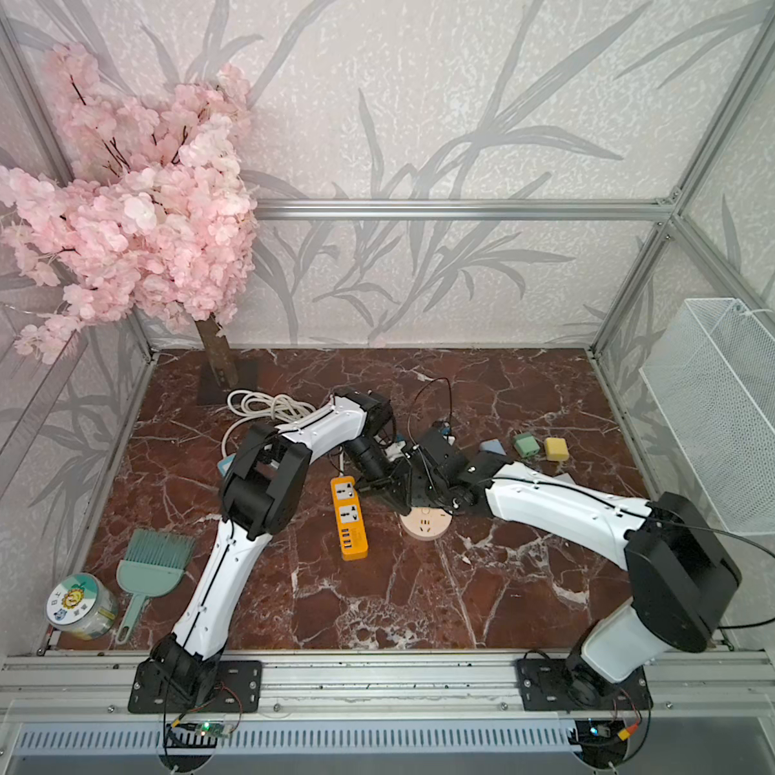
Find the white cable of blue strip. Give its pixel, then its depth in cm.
(250, 405), 109.8 cm
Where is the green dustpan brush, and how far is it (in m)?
(154, 563), 0.875 m
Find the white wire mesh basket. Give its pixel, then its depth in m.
(766, 445), 0.631 m
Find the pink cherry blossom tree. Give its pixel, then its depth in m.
(152, 219), 0.590 m
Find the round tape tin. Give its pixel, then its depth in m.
(83, 606), 0.752 m
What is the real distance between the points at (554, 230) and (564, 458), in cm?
49.1
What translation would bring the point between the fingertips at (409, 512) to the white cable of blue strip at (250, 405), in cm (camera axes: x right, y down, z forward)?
-34.4, -19.7, 19.5
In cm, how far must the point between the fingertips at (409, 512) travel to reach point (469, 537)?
12.8
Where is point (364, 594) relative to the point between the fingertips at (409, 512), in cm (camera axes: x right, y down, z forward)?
-8.6, 13.0, -5.8
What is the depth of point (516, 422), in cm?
108.3
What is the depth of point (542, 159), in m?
0.91
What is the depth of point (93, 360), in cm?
104.8
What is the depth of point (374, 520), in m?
0.93
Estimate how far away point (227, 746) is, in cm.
70.8
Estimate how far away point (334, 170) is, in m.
0.93
